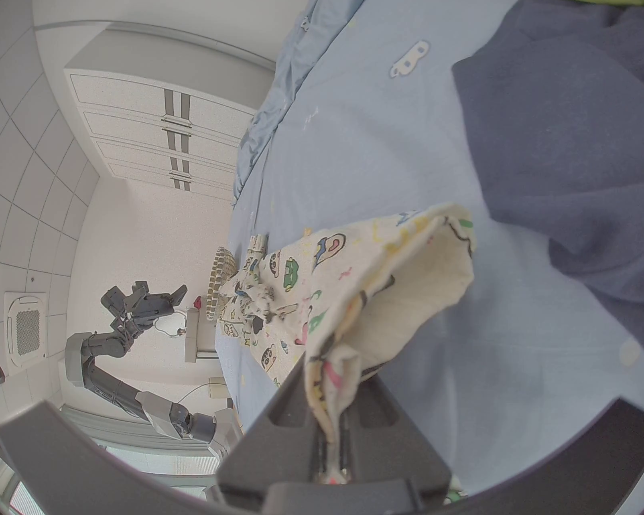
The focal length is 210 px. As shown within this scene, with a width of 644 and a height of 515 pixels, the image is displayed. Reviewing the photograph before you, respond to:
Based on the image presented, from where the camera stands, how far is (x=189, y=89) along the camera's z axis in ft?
2.944

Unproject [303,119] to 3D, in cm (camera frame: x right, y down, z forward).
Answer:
(-3.8, -28.0, 37.1)

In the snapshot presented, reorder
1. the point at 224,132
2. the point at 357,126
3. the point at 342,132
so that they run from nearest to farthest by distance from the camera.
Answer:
the point at 357,126 → the point at 342,132 → the point at 224,132

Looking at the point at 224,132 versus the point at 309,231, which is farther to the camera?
the point at 224,132

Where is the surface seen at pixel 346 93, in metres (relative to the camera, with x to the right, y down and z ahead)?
(0.034, -0.223, 0.233)

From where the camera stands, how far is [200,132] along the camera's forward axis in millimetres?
1271

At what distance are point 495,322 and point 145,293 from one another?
1.817 feet

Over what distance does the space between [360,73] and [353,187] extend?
0.569 feet

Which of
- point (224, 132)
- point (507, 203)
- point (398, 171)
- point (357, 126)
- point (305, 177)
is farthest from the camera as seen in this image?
point (224, 132)

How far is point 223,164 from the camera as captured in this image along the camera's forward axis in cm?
168.3

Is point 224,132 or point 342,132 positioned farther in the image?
point 224,132

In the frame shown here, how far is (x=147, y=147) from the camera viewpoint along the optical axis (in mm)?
1347

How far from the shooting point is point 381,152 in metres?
0.165

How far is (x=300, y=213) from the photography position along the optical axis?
0.301 metres

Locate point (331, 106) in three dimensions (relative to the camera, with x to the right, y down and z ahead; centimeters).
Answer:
(1.3, -23.0, 27.0)

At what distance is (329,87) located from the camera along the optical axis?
28.9 centimetres

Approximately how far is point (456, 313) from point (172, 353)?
4.003m

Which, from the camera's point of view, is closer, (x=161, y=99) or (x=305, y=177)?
(x=305, y=177)

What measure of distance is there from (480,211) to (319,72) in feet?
1.521

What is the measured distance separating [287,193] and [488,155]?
33.3 cm

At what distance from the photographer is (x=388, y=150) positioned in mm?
158

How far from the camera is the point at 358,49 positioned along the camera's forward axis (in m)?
0.222

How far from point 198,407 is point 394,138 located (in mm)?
4454
